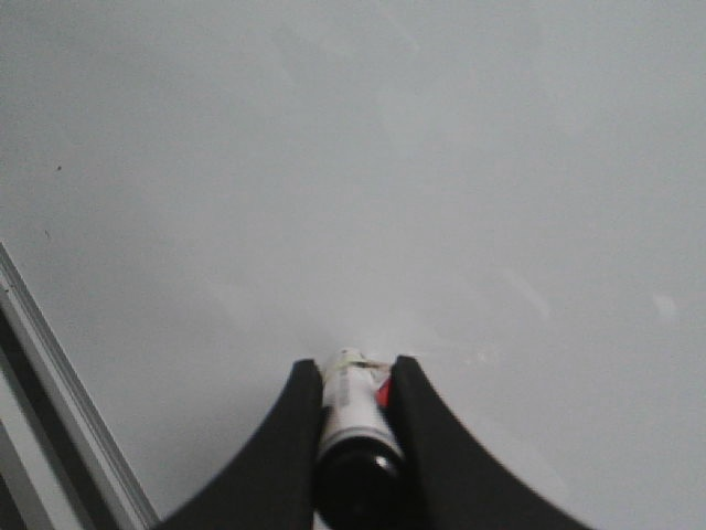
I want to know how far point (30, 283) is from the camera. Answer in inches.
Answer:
12.0 in
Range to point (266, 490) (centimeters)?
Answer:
6.9 cm
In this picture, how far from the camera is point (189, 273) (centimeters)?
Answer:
26.0 cm
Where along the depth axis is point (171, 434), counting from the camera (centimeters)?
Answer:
25.6 cm
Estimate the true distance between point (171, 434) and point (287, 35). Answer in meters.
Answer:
0.193 m
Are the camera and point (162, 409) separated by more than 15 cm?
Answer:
yes
